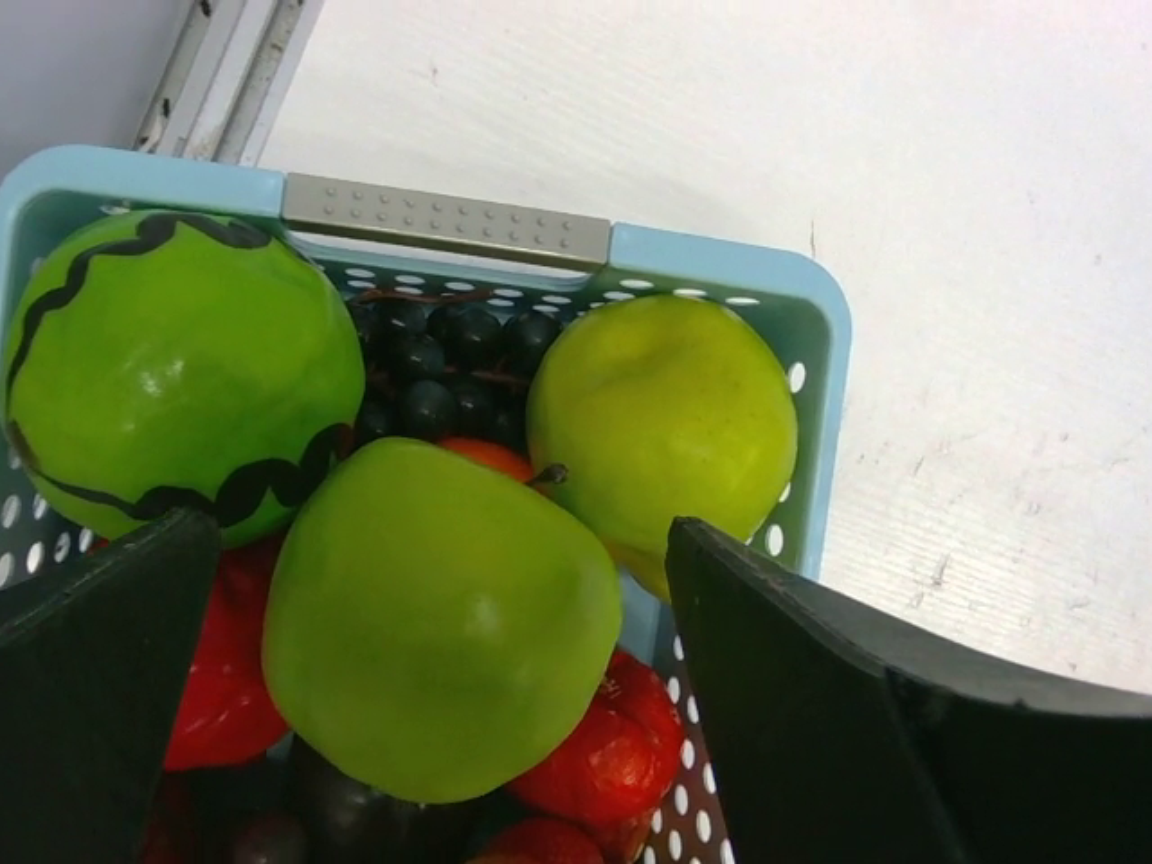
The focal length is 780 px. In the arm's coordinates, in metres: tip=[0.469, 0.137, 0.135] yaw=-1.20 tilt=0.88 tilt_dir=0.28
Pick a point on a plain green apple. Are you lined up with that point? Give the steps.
Plain green apple: pixel (443, 612)
Going straight down, the gripper lands at: (437, 530)
Error right in the picture ≈ 0.001 m
Error up in the picture ≈ -0.015 m
Picture right, in the arm's axes = (cos(yaw), sin(yaw)) = (cos(-1.20), sin(-1.20)) = (0.362, -0.932)
Picture up, in the arm's axes = (-sin(yaw), cos(yaw)) = (0.932, 0.362)
Move = error right × picture right + error up × picture up = 0.001 × (0.362, -0.932) + (-0.015) × (0.932, 0.362) = (-0.014, -0.006) m
Goal = tip + move = (0.469, 0.137) + (-0.014, -0.006) = (0.455, 0.131) m
Length of the move = √((-0.014)² + (-0.006)²) = 0.015 m
Lined up (within 0.02 m)? 0.015 < 0.02, so yes
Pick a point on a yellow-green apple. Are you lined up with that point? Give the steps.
Yellow-green apple: pixel (661, 413)
Going straight down, the gripper lands at: (437, 530)
Error right in the picture ≈ 0.054 m
Error up in the picture ≈ 0.023 m
Picture right, in the arm's axes = (cos(yaw), sin(yaw)) = (cos(-1.20), sin(-1.20)) = (0.362, -0.932)
Picture up, in the arm's axes = (-sin(yaw), cos(yaw)) = (0.932, 0.362)
Move = error right × picture right + error up × picture up = 0.054 × (0.362, -0.932) + 0.023 × (0.932, 0.362) = (0.041, -0.042) m
Goal = tip + move = (0.469, 0.137) + (0.041, -0.042) = (0.510, 0.095) m
Length of the move = √(0.041² + (-0.042)²) = 0.059 m
Lined up (within 0.02 m)? 0.059 ≥ 0.02, so no
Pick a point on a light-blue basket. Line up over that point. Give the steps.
Light-blue basket: pixel (443, 218)
Going straight down, the gripper lands at: (437, 530)
Error right in the picture ≈ 0.003 m
Error up in the picture ≈ 0.069 m
Picture right, in the arm's axes = (cos(yaw), sin(yaw)) = (cos(-1.20), sin(-1.20)) = (0.362, -0.932)
Picture up, in the arm's axes = (-sin(yaw), cos(yaw)) = (0.932, 0.362)
Move = error right × picture right + error up × picture up = 0.003 × (0.362, -0.932) + 0.069 × (0.932, 0.362) = (0.065, 0.022) m
Goal = tip + move = (0.469, 0.137) + (0.065, 0.022) = (0.534, 0.159) m
Length of the move = √(0.065² + 0.022²) = 0.069 m
Lined up before the move (within 0.02 m)? 0.069 ≥ 0.02, so no
